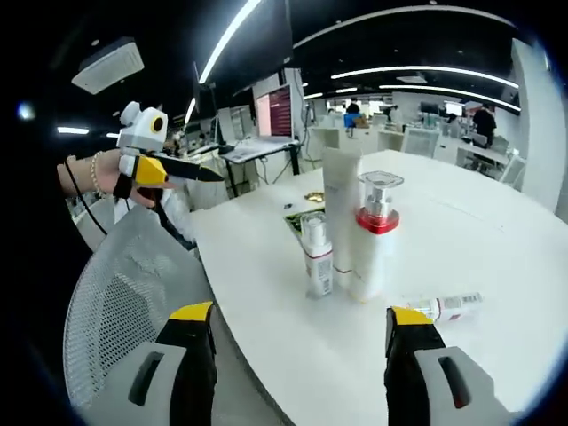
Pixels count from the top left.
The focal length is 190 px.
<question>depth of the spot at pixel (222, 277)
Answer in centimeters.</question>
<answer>About 30.6 centimeters</answer>
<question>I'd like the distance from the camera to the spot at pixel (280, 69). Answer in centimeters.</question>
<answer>About 48.9 centimeters</answer>
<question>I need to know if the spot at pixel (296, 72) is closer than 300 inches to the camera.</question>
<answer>Yep</answer>
